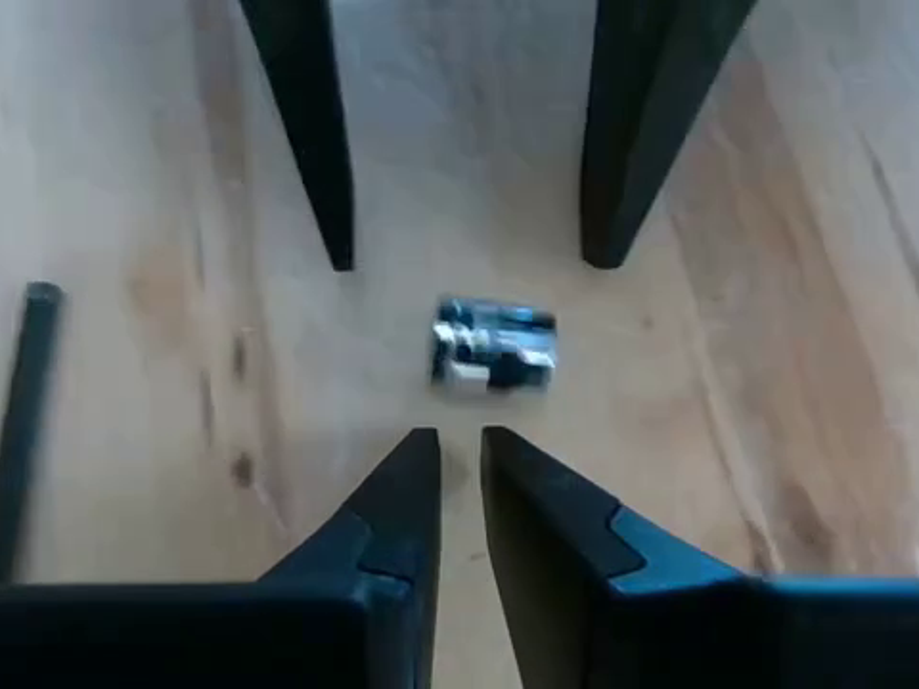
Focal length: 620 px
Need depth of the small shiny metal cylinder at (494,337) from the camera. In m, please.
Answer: 0.109
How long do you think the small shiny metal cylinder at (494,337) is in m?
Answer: 0.023
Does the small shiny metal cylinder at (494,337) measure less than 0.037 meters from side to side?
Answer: yep
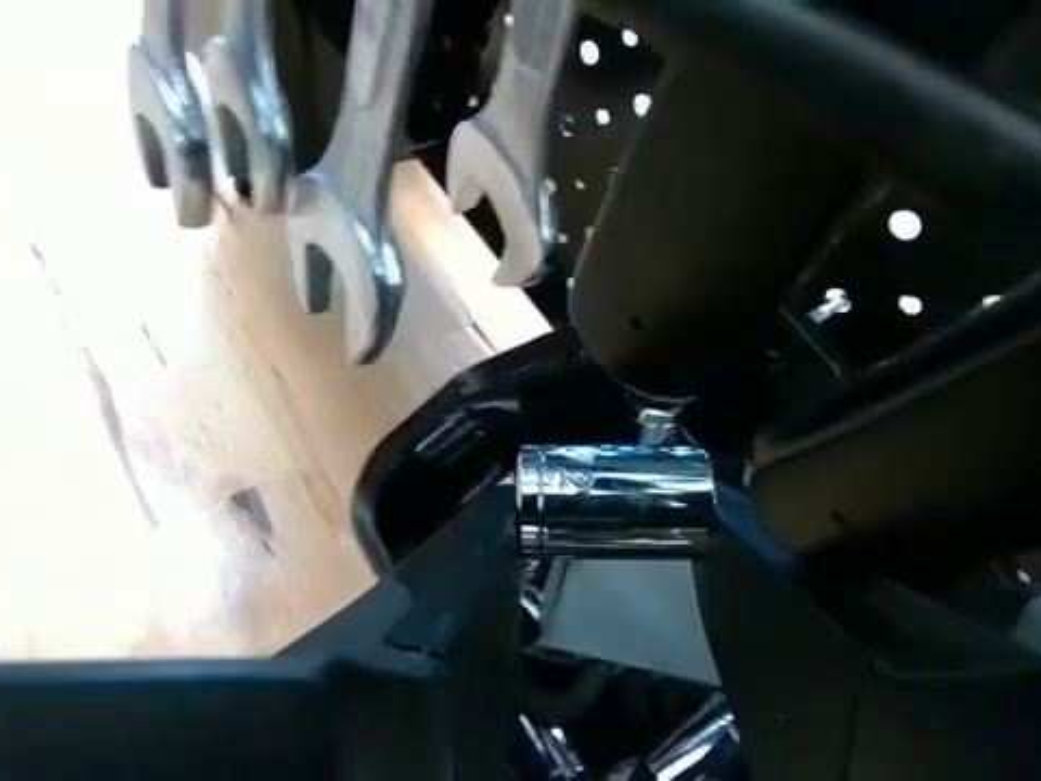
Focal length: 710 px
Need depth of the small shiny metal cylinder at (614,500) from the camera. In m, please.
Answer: 0.097
